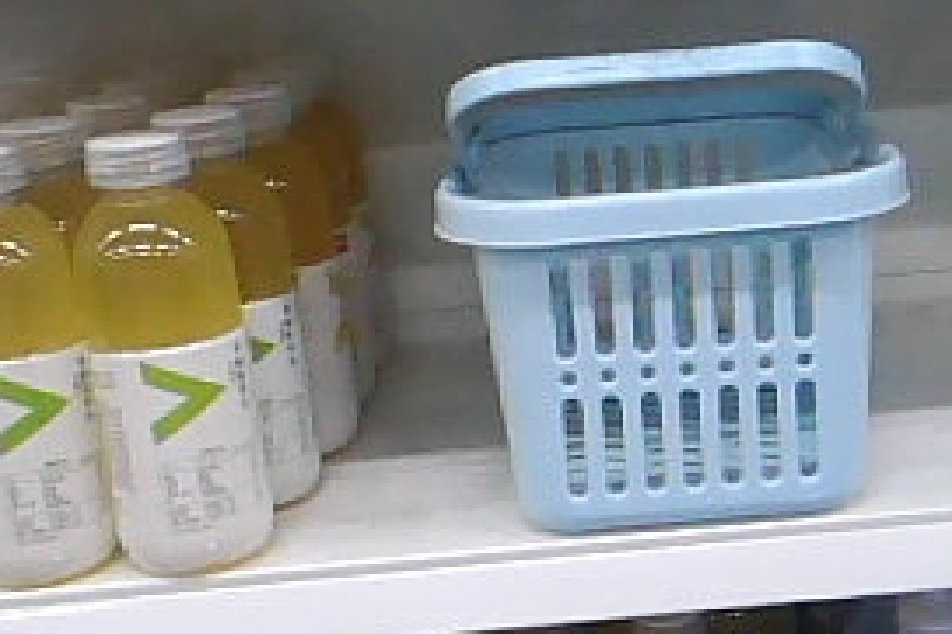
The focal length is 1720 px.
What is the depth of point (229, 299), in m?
0.726
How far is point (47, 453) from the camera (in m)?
0.719
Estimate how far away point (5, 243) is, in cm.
70.4
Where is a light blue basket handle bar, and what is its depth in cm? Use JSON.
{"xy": [677, 211], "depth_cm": 68.2}
